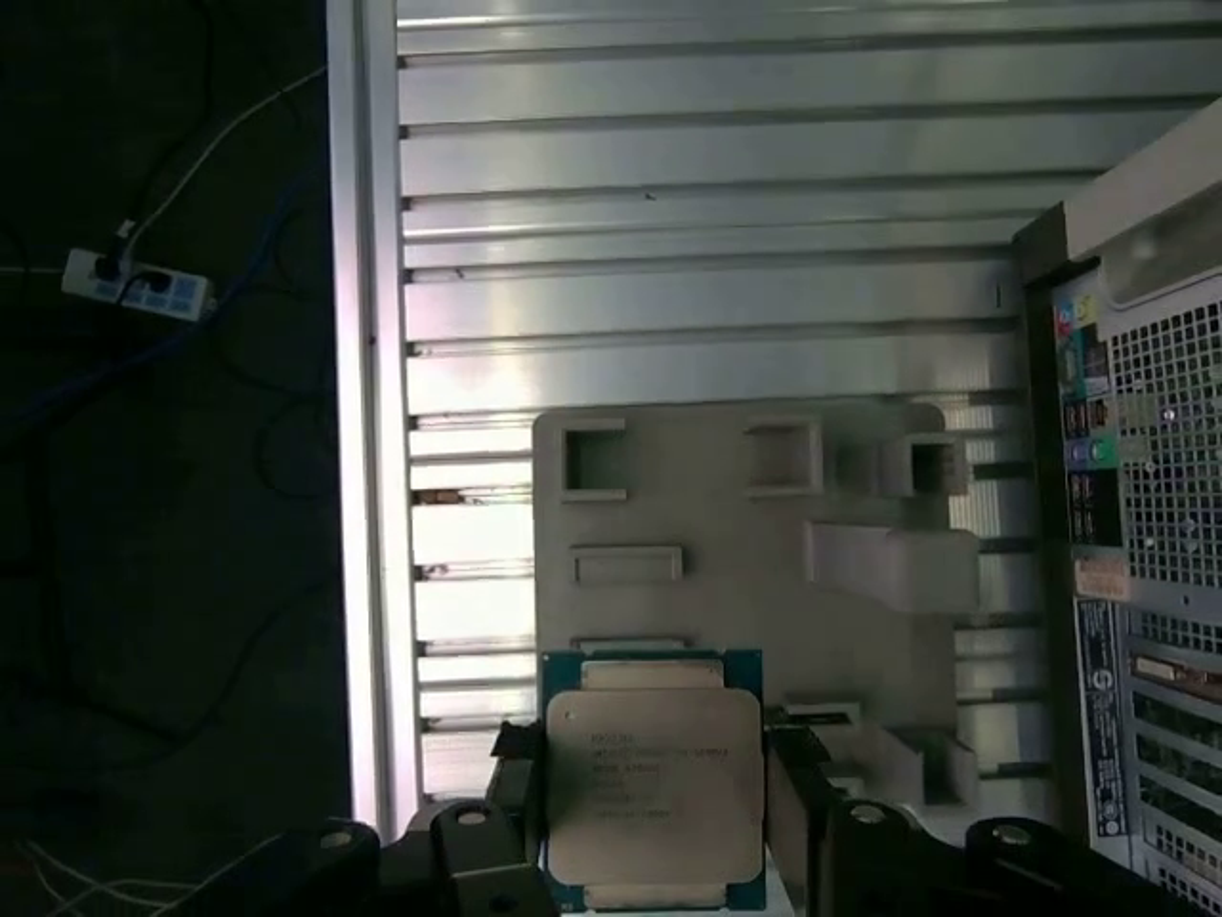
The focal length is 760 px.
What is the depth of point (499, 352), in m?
0.404
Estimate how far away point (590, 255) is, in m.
0.406
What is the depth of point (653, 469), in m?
0.395
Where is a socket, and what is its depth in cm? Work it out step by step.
Pixel: (184, 300)
Opposite edges: (66, 269), (211, 302)
Apparent size = √((211 - 66)² + (302 - 269)²) = 149 px
Actual size ≈ 24.6 cm
Depth = focal length × actual size / apparent size = 760 × 24.6 / 149 = 125.5 cm
